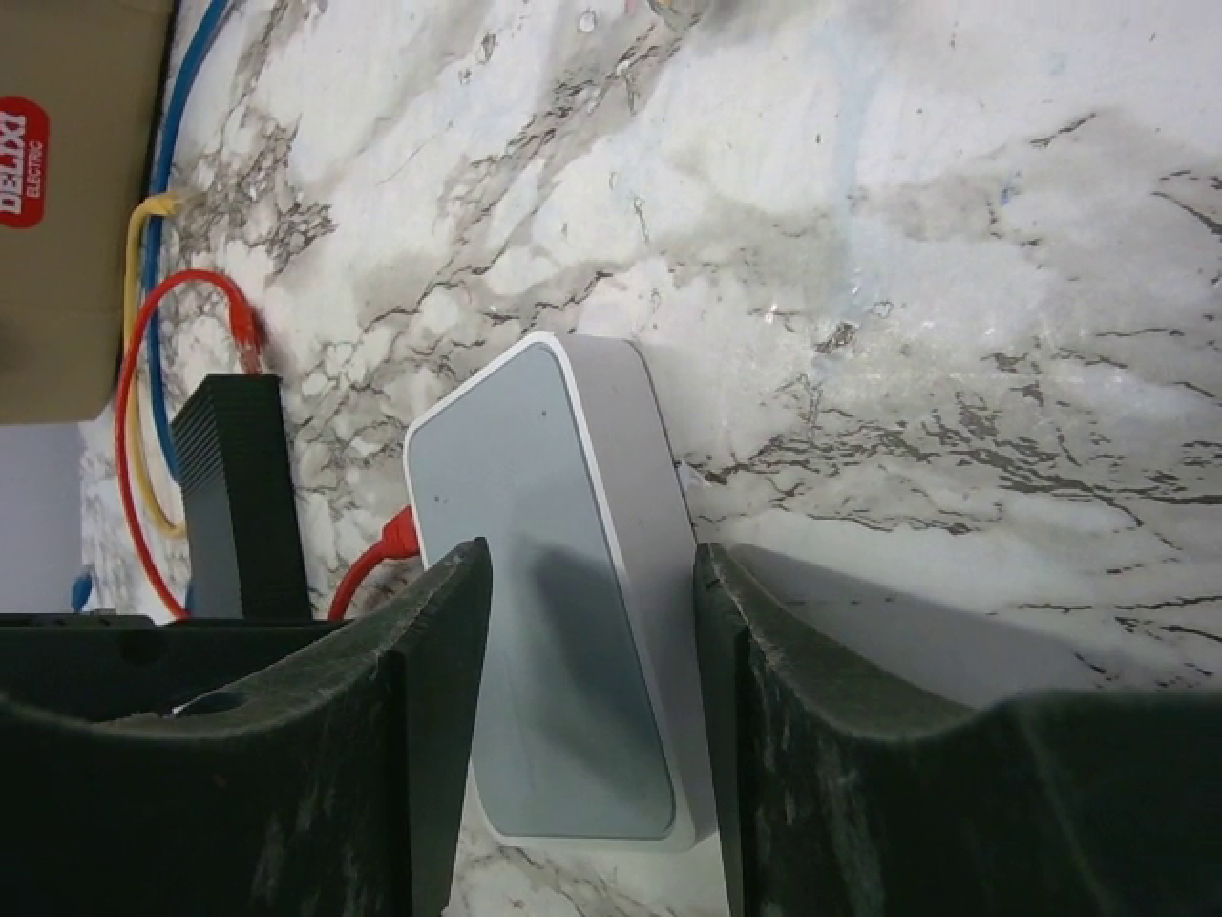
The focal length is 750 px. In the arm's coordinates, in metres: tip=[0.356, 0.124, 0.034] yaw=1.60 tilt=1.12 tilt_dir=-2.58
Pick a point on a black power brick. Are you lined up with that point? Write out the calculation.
Black power brick: pixel (249, 568)
Going straight down, the gripper lands at: (587, 562)
Error right in the image ≈ -0.199 m
Error up in the image ≈ -0.016 m
Image right, in the arm's axes = (cos(yaw), sin(yaw)) = (cos(1.60), sin(1.60)) = (-0.029, 1.000)
Image up, in the arm's axes = (-sin(yaw), cos(yaw)) = (-1.000, -0.029)
Move = error right × image right + error up × image up = -0.199 × (-0.029, 1.000) + (-0.016) × (-1.000, -0.029) = (0.022, -0.199) m
Goal = tip + move = (0.356, 0.124) + (0.022, -0.199) = (0.378, -0.075) m
Length of the move = √(0.022² + (-0.199)²) = 0.200 m
Lined up (within 0.02 m)? 0.200 ≥ 0.02, so no
